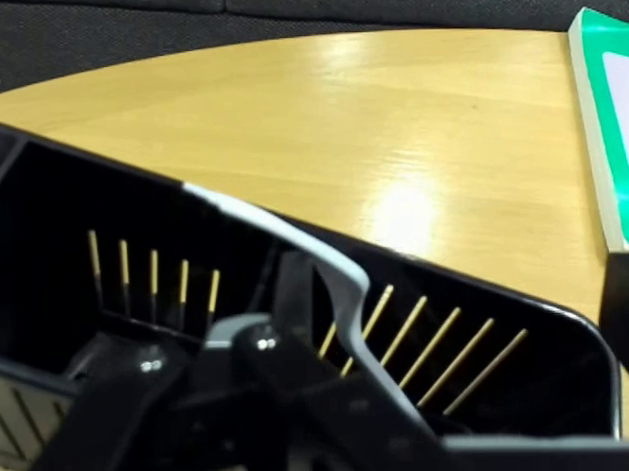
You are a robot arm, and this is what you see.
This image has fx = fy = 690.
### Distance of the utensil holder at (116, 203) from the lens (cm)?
21.3

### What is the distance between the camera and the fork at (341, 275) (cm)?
20.3

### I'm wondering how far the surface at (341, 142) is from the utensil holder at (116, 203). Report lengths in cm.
19.7

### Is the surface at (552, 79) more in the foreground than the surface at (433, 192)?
no

